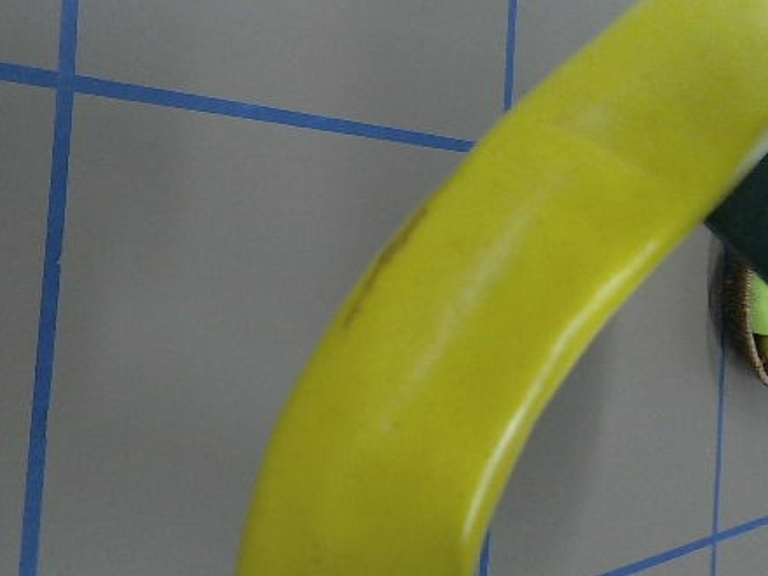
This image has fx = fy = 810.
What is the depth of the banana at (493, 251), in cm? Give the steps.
Real size: about 3.7 cm
Opposite edges: (424, 204), (601, 325)
Size in pixels = sqrt((601 - 424)^2 + (325 - 204)^2) = 214 px
Depth = focal length * real size / size in pixels = 810 * 3.7 / 214 = 14.0 cm
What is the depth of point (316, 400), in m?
0.14
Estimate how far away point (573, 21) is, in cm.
75.4
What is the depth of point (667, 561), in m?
0.85
